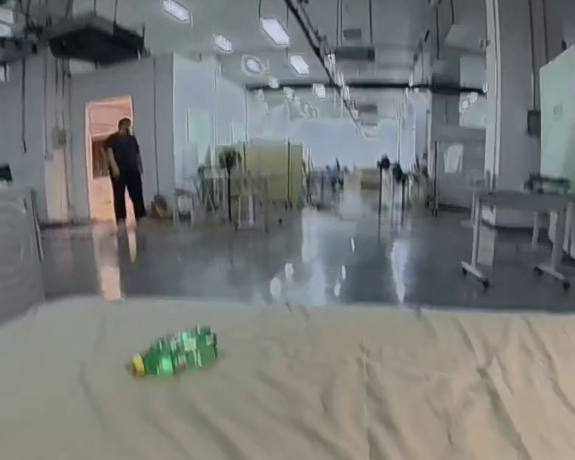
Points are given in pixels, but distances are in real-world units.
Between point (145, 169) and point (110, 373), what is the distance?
6.870 metres

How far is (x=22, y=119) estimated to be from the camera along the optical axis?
21.284ft

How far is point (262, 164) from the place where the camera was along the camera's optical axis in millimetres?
6912

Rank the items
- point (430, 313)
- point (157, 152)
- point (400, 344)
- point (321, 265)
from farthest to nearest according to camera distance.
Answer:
point (157, 152) > point (321, 265) > point (430, 313) > point (400, 344)

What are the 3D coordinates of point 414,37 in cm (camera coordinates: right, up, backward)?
(221.4, 358.4, -708.4)

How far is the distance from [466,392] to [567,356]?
0.943 feet

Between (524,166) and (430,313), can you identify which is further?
(524,166)

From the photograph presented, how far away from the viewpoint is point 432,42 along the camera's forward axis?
7.014 m

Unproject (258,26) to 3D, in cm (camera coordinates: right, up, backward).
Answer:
(-54.3, 373.5, -724.6)

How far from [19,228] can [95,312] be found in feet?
5.705

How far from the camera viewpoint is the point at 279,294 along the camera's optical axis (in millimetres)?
2922

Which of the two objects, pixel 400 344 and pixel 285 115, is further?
pixel 285 115

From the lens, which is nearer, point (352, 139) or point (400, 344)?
point (400, 344)

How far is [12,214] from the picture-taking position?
2.250m

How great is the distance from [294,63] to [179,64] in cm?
205.2

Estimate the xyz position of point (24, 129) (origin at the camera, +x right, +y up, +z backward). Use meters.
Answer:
(-4.577, 1.960, -6.522)

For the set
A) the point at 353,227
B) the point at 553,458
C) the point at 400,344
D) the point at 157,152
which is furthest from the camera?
the point at 157,152

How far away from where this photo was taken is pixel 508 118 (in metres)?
5.295

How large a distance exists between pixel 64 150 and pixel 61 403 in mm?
7655

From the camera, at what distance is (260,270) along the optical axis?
3585mm

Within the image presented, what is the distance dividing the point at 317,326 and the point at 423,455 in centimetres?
46.4

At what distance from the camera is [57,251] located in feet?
15.945

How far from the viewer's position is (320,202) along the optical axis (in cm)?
692.7
